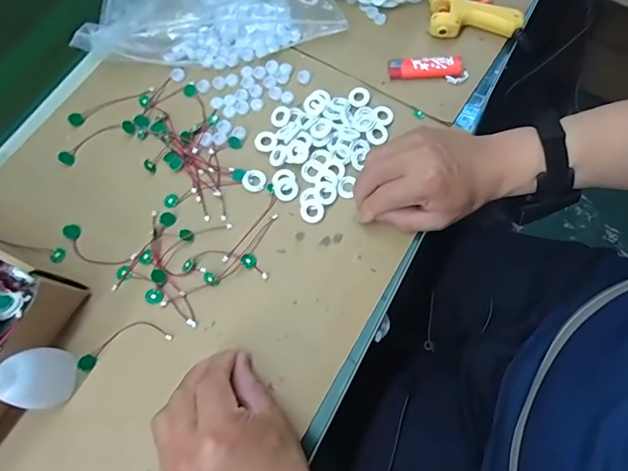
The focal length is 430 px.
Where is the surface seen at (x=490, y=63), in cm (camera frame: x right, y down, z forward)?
(20.2, -19.7, 45.7)

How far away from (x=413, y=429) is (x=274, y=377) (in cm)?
22.3

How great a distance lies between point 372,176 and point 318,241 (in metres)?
0.086

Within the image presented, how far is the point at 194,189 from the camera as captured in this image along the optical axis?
0.467 meters

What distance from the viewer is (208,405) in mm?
340

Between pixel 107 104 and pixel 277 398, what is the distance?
367mm

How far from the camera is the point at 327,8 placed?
1.618 ft

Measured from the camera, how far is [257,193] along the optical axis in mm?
453

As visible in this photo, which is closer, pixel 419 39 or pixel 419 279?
pixel 419 39

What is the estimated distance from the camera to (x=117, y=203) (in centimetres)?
48.3

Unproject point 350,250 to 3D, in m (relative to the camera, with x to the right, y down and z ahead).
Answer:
(0.038, 0.014, 0.423)

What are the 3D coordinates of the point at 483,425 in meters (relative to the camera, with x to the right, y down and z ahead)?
(0.190, 0.211, 0.468)

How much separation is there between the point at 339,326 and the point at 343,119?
0.696ft

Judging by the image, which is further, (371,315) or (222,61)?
(222,61)

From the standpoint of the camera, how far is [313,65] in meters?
0.485

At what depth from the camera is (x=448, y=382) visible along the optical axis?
514mm

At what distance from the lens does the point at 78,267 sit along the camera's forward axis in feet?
1.517

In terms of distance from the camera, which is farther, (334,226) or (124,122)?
(124,122)

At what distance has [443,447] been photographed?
50.4cm

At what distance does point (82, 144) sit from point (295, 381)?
342 millimetres

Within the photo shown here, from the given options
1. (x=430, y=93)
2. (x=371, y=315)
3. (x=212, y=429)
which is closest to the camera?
(x=212, y=429)

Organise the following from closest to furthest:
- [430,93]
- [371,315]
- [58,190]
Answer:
[371,315], [430,93], [58,190]

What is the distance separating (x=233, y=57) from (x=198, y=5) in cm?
9.3
